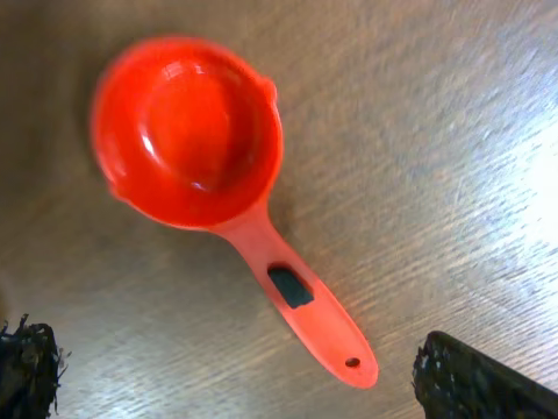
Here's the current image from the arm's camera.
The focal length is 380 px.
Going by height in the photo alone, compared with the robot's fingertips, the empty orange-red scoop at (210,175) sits higher.
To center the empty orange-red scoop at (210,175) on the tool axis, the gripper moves 0.5 inches to the left and 0.9 inches up.
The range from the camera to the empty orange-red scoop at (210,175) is 5.7 inches.
